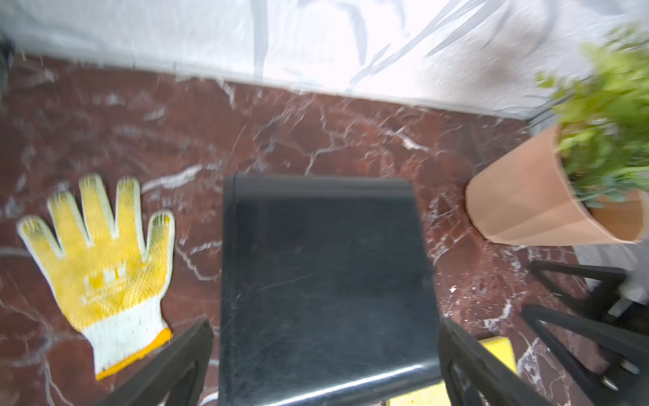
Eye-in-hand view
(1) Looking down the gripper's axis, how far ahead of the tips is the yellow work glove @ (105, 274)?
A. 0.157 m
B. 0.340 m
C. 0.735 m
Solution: A. 0.157 m
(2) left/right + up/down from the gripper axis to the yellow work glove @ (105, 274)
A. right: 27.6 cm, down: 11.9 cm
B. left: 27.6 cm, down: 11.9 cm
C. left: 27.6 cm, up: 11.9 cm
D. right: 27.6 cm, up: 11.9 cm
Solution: B. left: 27.6 cm, down: 11.9 cm
